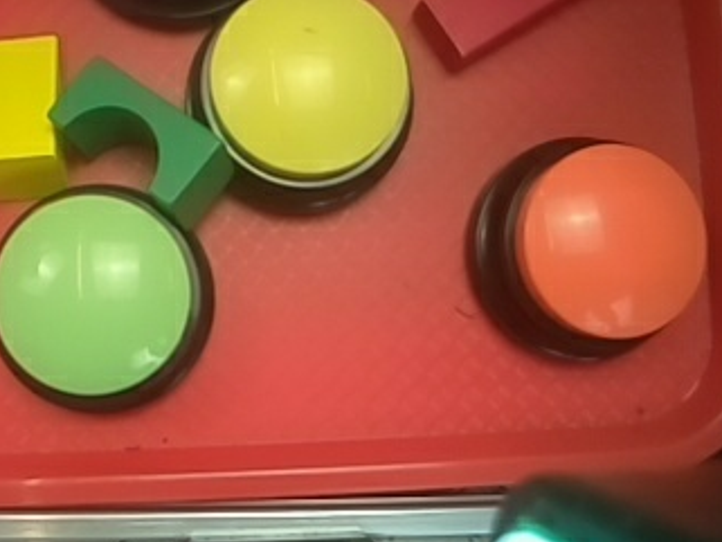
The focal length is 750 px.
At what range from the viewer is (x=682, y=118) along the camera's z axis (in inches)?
13.37

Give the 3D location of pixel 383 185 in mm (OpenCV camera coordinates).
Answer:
(9, -34, 309)

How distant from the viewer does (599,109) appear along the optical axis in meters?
0.33

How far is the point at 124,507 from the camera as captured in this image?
26.9 centimetres

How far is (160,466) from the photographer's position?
0.27 m

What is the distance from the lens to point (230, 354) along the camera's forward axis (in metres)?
0.29

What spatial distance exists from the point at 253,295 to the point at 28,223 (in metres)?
0.09

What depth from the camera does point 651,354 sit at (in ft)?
1.06

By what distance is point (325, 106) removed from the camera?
10.68 inches

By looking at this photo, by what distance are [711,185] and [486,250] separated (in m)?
0.10

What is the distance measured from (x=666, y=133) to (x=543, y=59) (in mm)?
61

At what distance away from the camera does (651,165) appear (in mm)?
297

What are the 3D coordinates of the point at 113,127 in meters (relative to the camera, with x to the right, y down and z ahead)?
(-0.091, -0.055, 0.271)

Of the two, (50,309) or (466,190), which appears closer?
(50,309)

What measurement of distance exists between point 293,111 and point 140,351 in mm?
101

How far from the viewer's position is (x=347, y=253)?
0.992 ft

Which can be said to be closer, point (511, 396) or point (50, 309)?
point (50, 309)

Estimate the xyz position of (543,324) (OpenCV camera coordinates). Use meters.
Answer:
(0.068, 0.020, 0.293)

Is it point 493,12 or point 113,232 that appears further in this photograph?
point 493,12

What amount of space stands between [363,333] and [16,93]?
16.3cm

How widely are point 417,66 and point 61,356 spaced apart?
0.605 feet
